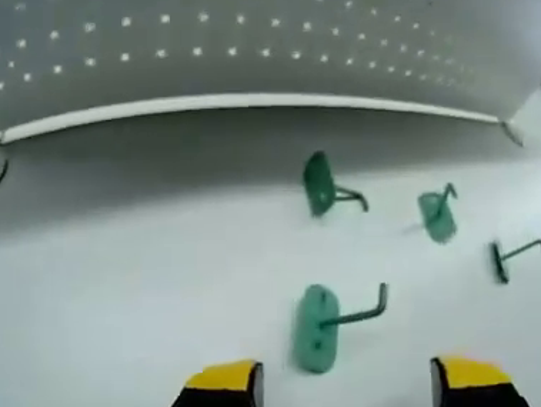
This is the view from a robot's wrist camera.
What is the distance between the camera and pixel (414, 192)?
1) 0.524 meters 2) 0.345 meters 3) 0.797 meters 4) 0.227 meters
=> 4
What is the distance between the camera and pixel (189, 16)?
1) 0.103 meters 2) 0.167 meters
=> 2
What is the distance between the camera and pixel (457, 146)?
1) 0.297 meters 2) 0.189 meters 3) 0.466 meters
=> 1
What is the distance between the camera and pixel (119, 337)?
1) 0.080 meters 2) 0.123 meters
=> 2
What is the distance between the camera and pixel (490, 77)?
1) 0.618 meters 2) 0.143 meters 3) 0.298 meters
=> 3
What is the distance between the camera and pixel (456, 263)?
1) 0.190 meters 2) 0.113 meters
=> 1
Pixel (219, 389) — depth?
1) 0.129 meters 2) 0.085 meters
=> 2
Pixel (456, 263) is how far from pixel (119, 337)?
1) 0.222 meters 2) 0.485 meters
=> 1
